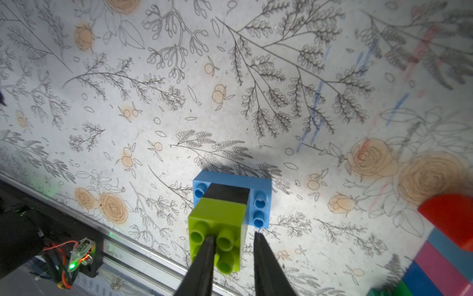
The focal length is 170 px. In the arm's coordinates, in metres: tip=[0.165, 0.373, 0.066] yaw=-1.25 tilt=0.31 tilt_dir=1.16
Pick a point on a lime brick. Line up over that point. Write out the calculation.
Lime brick: at (218, 213)
Where the gripper would land: (235, 242)
Offset right in the image ≈ -0.012 m
Offset up in the image ≈ 0.012 m
Image right, in the arm's axes = (cos(yaw), sin(yaw)) = (cos(-1.25), sin(-1.25)) = (0.315, -0.949)
Image up, in the arm's axes = (-sin(yaw), cos(yaw)) = (0.949, 0.315)
Move = offset right × image right + offset up × image up = -0.012 × (0.315, -0.949) + 0.012 × (0.949, 0.315) = (0.008, 0.015) m
New position = tip + move = (0.165, 0.373) + (0.008, 0.015) = (0.173, 0.388) m
Length of the move = √(0.008² + 0.015²) = 0.017 m
Lined up to begin with (within 0.02 m)? 0.017 < 0.02, so yes
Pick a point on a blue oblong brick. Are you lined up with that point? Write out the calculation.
Blue oblong brick: at (231, 179)
Where the gripper would land: (235, 242)
Offset right in the image ≈ -0.014 m
Offset up in the image ≈ 0.015 m
Image right, in the arm's axes = (cos(yaw), sin(yaw)) = (cos(-1.25), sin(-1.25)) = (0.315, -0.949)
Image up, in the arm's axes = (-sin(yaw), cos(yaw)) = (0.949, 0.315)
Move = offset right × image right + offset up × image up = -0.014 × (0.315, -0.949) + 0.015 × (0.949, 0.315) = (0.010, 0.018) m
New position = tip + move = (0.165, 0.373) + (0.010, 0.018) = (0.175, 0.391) m
Length of the move = √(0.010² + 0.018²) = 0.021 m
Lined up (within 0.02 m)? 0.021 ≥ 0.02, so no
